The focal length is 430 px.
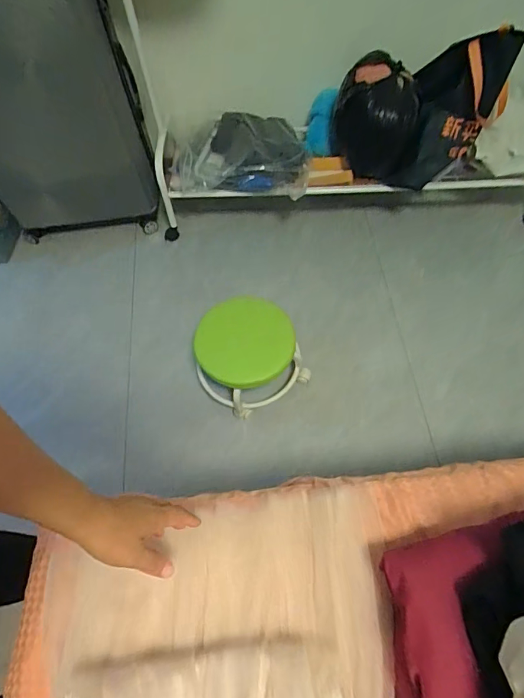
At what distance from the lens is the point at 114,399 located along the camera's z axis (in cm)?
144.9

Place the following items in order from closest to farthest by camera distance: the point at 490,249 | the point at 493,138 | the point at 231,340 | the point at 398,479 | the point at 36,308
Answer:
the point at 398,479 → the point at 231,340 → the point at 493,138 → the point at 490,249 → the point at 36,308

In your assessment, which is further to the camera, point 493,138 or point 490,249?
point 490,249

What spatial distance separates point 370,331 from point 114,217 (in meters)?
0.971

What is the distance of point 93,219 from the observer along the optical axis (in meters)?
1.539

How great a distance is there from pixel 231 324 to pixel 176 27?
775 millimetres

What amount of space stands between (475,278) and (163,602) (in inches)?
48.08

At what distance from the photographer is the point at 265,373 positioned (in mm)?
1026

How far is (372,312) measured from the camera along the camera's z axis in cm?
134.4

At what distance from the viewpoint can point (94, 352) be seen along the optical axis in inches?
61.15

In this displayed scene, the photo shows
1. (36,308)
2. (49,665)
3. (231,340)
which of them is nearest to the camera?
(49,665)

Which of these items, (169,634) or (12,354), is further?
(12,354)

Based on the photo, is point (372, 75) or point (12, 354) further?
point (12, 354)

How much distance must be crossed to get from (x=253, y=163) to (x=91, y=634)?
115.6 centimetres

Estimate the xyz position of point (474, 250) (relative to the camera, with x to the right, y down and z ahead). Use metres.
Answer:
(0.692, -0.321, 1.407)

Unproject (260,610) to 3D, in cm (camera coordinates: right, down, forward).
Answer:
(-0.2, 29.6, 48.9)

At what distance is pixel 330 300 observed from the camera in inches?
54.67

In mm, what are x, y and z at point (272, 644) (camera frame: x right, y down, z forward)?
(12, 321, 470)

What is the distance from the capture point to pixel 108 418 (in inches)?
55.88

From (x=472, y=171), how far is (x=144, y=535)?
1379 millimetres

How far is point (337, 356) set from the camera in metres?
1.284

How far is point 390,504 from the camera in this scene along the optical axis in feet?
1.903

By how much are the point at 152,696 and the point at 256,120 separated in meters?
1.474
